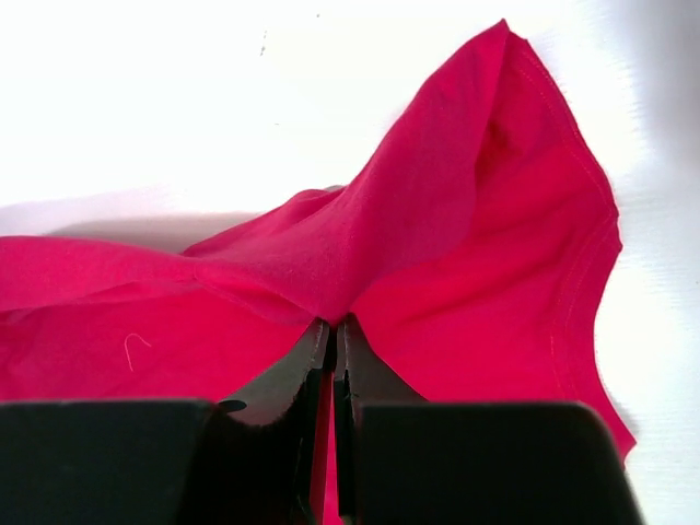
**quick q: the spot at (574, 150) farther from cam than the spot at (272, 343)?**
no

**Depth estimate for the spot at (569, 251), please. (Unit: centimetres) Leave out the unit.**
26.7

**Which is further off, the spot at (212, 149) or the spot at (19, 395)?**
spot at (19, 395)

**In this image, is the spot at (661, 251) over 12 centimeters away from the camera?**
yes

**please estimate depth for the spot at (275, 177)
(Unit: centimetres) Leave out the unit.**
31.9

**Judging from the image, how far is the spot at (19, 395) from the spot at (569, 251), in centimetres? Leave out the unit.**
49.5

